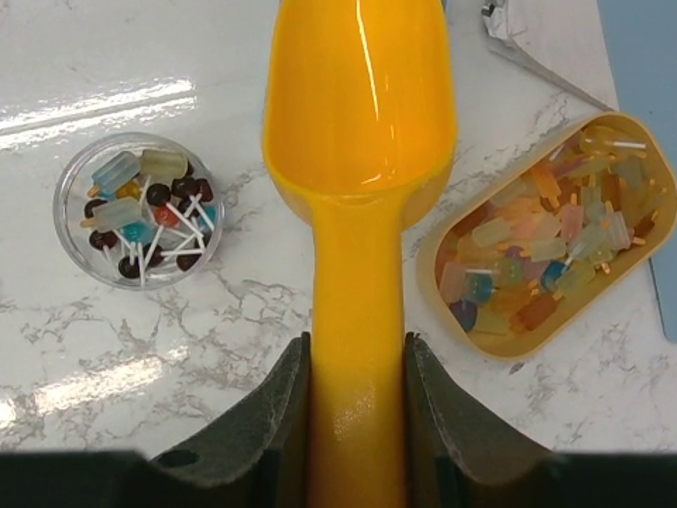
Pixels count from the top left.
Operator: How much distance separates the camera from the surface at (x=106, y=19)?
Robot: That's 13.7 inches.
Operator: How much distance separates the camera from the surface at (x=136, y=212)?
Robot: That's 12.8 inches.
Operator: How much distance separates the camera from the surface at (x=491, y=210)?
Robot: That's 14.6 inches.
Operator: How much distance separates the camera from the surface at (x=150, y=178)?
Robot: That's 13.0 inches.
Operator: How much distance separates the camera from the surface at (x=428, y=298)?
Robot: That's 14.3 inches.
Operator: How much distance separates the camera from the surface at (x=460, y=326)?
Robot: That's 13.4 inches.
